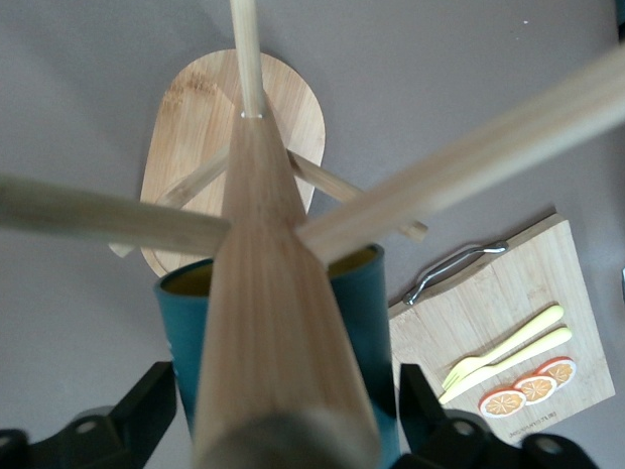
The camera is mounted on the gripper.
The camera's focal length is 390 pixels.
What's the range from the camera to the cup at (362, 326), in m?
Roughly 0.12 meters from the viewpoint.

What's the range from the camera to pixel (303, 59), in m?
Roughly 0.29 meters from the viewpoint.

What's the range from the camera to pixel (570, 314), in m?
Roughly 0.44 meters from the viewpoint.

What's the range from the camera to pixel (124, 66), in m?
Roughly 0.28 meters from the viewpoint.

